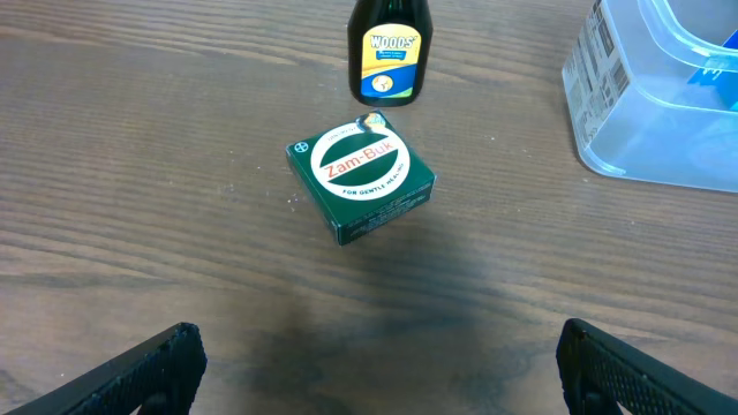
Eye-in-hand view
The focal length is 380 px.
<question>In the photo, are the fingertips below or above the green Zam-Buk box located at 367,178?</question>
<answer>below</answer>
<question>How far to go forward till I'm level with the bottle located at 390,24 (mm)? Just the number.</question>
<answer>173</answer>
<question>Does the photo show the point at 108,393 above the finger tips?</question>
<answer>no</answer>
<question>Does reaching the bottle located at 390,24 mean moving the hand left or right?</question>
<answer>right</answer>
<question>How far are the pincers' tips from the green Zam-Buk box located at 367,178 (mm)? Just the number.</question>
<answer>125</answer>
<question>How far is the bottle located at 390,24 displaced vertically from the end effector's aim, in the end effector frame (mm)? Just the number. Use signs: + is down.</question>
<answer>-72</answer>
